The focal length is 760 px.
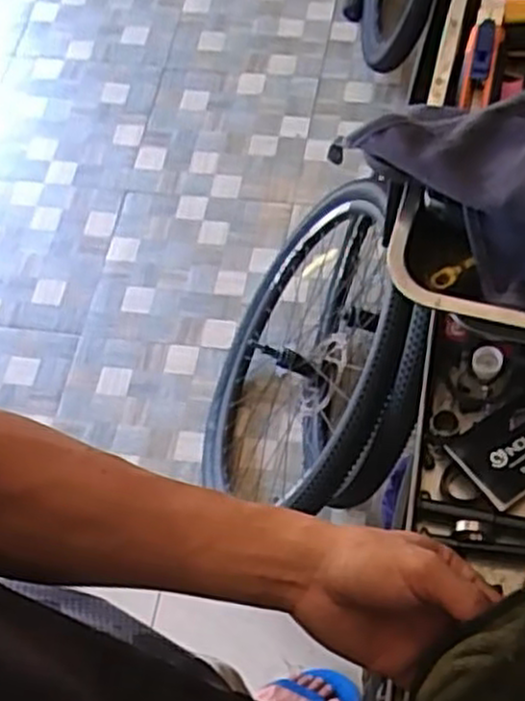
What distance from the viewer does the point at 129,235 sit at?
1.896m

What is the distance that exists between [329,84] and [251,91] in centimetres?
19.7

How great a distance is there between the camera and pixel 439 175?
1.733 feet

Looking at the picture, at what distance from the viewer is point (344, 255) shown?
1.480 m

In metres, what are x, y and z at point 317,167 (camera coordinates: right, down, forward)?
(0.142, -0.416, 1.921)

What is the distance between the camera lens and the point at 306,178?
1916mm

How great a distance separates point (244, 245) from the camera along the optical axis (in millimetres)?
1844

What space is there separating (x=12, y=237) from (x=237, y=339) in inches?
24.68

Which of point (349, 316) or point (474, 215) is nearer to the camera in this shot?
point (474, 215)

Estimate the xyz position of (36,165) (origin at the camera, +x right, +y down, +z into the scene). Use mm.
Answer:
(-527, -418, 2043)

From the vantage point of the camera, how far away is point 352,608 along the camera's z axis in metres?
0.413

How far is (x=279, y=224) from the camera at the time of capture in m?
1.875

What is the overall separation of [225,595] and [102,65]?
1.994 metres

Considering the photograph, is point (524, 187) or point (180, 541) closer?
point (180, 541)

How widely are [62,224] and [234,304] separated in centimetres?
47.9

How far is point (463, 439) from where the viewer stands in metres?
0.543

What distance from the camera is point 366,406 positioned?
108.7 centimetres

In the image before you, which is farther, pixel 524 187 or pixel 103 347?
pixel 103 347

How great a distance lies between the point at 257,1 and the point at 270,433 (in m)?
1.284

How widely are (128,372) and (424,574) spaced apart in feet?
4.485

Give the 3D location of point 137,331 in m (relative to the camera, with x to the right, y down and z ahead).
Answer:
(-0.265, -0.028, 1.760)

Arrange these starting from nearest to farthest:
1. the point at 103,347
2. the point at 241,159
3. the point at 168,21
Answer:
the point at 103,347 → the point at 241,159 → the point at 168,21

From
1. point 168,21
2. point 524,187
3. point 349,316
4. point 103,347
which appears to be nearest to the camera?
point 524,187
